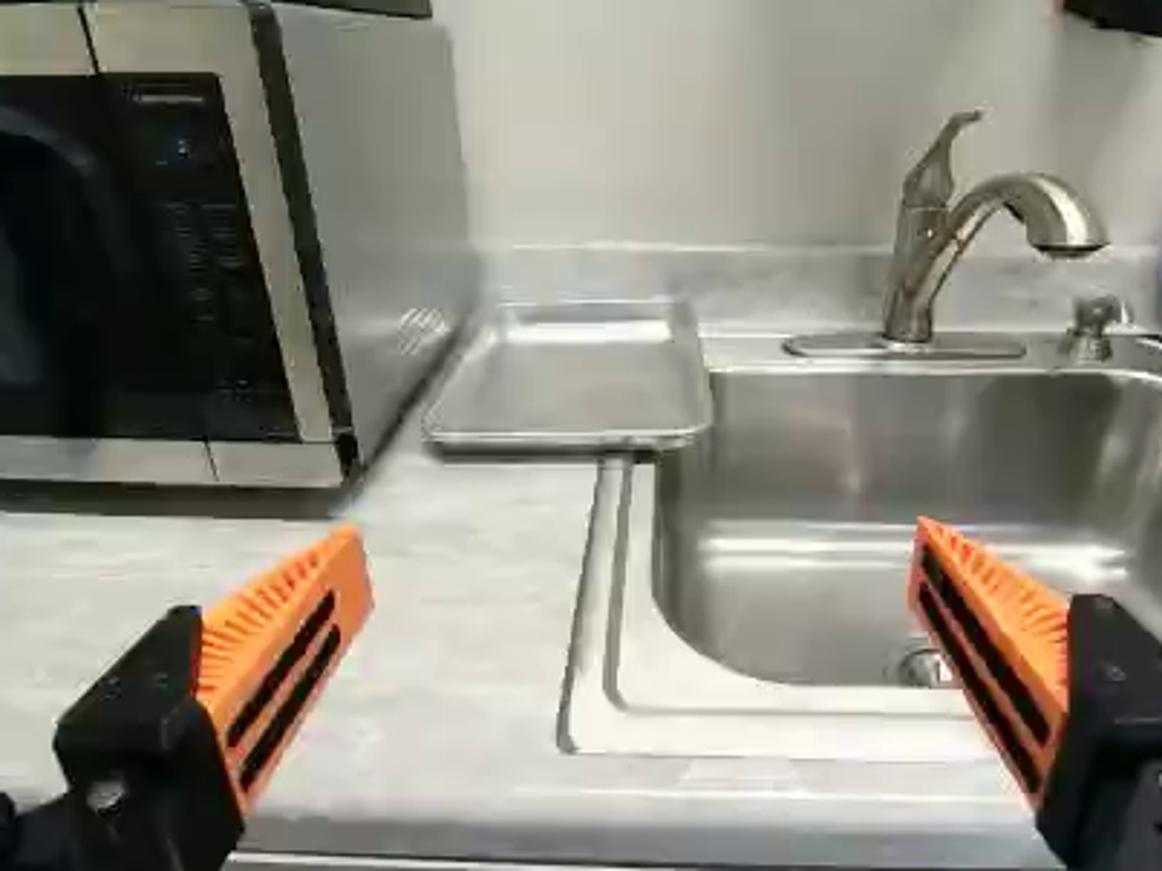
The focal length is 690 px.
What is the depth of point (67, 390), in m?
0.439
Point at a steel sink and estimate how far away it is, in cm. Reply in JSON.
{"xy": [978, 514], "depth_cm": 75.0}
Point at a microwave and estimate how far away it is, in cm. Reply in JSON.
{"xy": [119, 223], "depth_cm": 39.1}
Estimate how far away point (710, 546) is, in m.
0.742
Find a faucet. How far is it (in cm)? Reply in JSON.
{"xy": [955, 240], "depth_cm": 64.2}
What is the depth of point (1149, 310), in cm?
80.3
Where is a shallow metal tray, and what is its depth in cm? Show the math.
Pixel: (572, 382)
Opposite edges: (446, 382), (709, 374)
Apparent span = √((709 - 446)² + (382 - 374)²) = 263 px
Actual span ≈ 24.5 cm
Distance from the camera = focal length × actual span / apparent span = 690 × 24.5 / 263 = 64.3 cm
